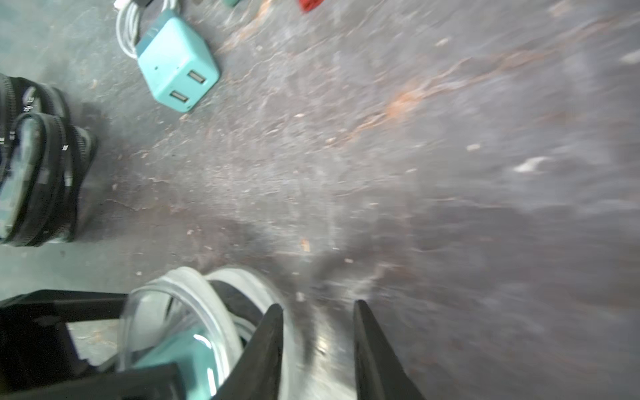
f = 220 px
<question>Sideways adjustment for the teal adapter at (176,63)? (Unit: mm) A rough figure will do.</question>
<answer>Left by 86 mm.</answer>
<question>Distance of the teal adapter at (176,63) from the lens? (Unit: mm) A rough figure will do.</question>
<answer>137 mm.</answer>
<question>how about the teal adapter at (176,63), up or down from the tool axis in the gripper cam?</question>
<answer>Up.</answer>
